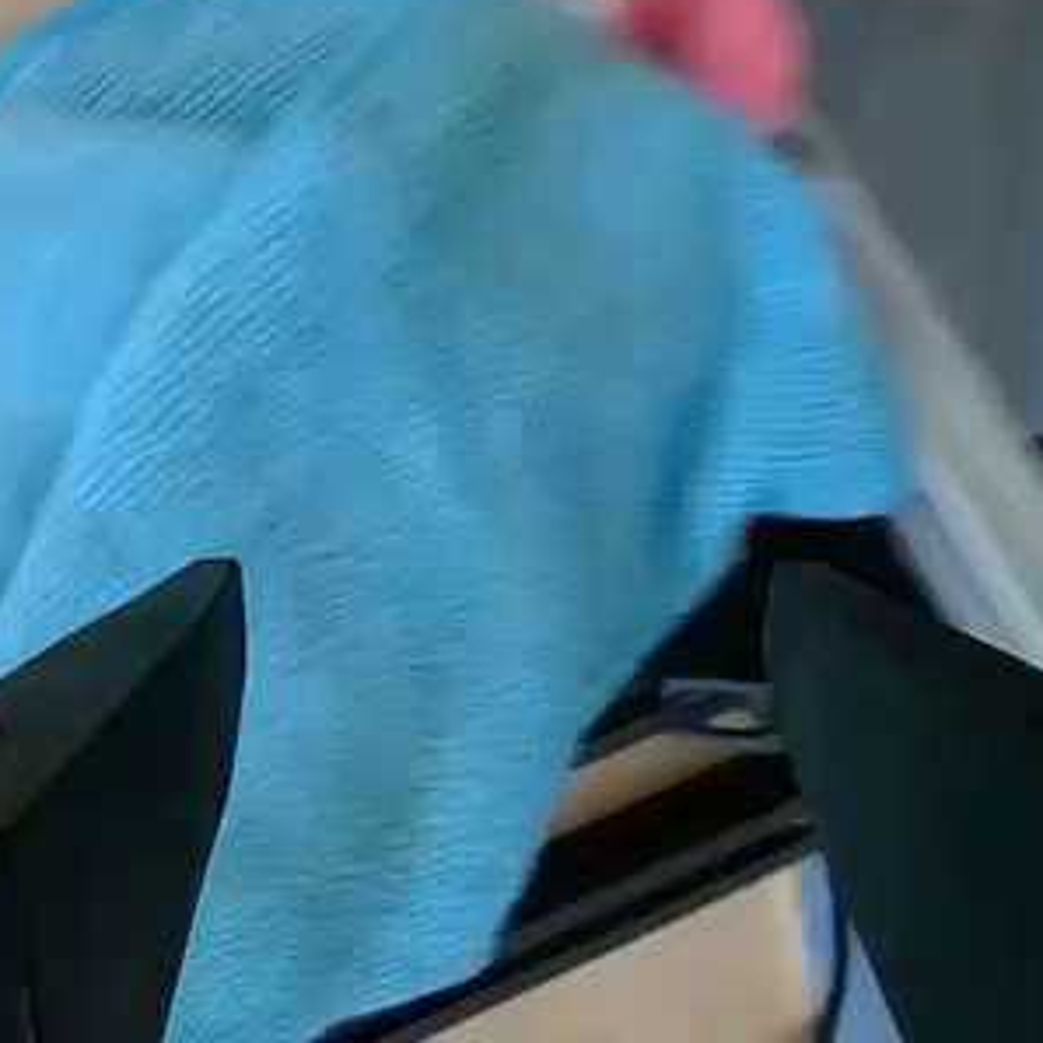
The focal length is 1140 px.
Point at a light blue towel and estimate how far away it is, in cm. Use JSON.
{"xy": [239, 348], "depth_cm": 17.0}
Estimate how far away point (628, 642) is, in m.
0.214
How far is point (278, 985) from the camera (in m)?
0.205
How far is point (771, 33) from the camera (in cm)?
20.6
